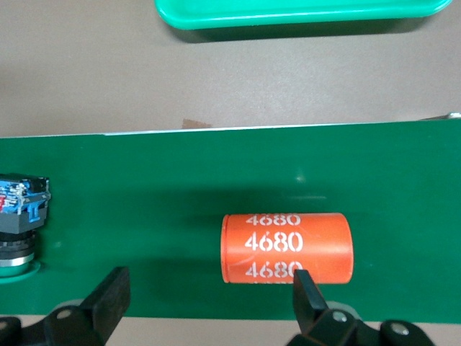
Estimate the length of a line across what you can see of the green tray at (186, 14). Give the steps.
True size ≈ 22.6 cm
Opposite edges: (160, 14), (431, 14)
Size in the image = 431 - 160 = 271 px
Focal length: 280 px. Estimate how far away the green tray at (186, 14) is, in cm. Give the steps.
Distance = focal length · true size / size in the image = 280 · 22.6 / 271 = 23.4 cm
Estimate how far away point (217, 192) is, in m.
0.210
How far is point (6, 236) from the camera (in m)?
0.206
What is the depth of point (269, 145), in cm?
20.3
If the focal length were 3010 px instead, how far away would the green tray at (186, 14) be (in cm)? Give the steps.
Distance = focal length · true size / size in the image = 3010 · 22.6 / 271 = 251.0 cm
